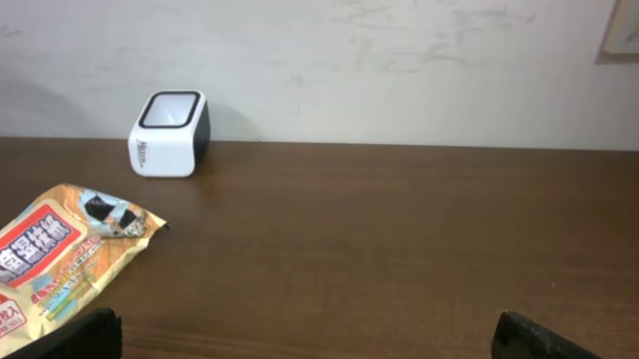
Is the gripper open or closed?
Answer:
The gripper is open.
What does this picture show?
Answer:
A colourful printed packet and a small white device with a dark-framed window sit on a dark brown wooden surface against a pale wall, with black gripper fingers at the bottom corners.
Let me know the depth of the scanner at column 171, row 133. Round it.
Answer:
51 cm
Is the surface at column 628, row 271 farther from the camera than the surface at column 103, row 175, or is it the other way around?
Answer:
the surface at column 103, row 175
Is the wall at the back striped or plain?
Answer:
Plain
